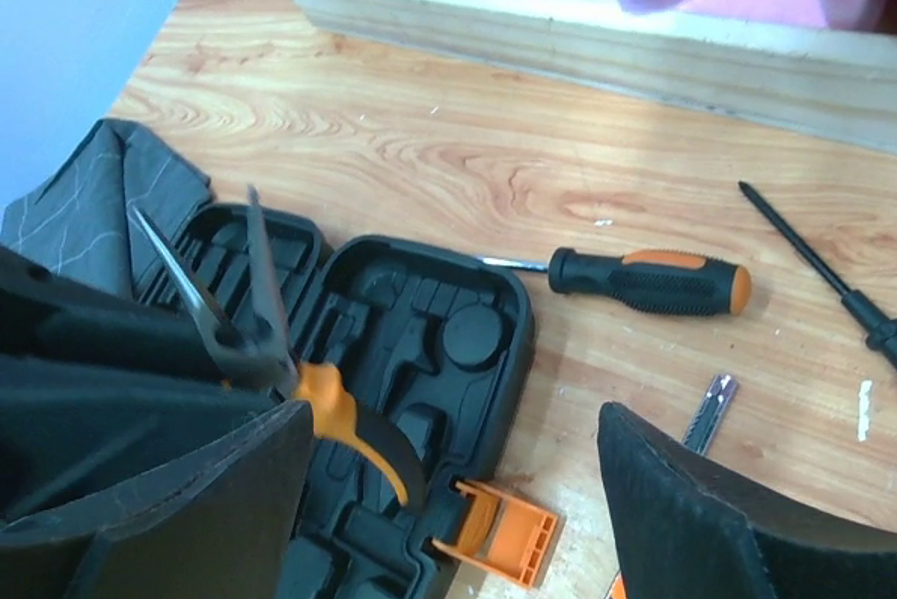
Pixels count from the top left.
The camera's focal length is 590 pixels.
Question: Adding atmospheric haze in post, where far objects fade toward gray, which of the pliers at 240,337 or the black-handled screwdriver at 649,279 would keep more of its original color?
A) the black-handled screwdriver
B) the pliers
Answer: B

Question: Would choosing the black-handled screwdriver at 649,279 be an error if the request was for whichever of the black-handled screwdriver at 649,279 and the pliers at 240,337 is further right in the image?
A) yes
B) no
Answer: B

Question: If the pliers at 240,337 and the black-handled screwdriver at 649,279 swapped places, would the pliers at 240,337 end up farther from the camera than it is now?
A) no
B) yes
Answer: B

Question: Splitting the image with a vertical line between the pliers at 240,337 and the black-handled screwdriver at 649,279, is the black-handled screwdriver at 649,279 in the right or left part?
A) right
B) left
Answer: A

